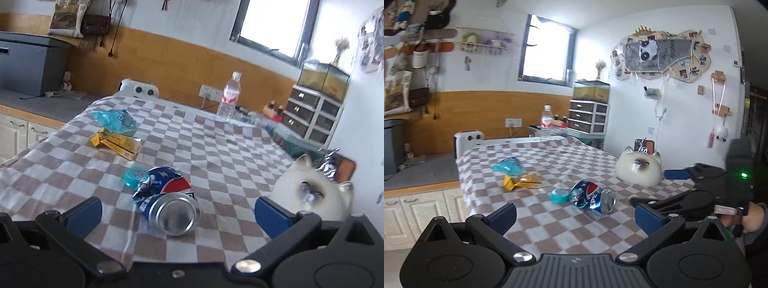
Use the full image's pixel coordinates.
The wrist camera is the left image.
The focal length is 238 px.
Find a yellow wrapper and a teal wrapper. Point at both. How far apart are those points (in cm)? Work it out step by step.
Yellow wrapper: pixel (116, 142), depth ≈ 44.3 cm
Teal wrapper: pixel (114, 119), depth ≈ 48.5 cm
Gap across the image ≈ 5.2 cm
Depth gap = 48.5 − 44.3 = 4.2 cm
Total distance = √(gap across the image² + depth gap²) = √(5.2² + 4.2²) = 6.7 cm
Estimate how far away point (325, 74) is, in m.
1.135
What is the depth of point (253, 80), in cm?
165.8
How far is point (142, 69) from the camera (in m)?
1.605
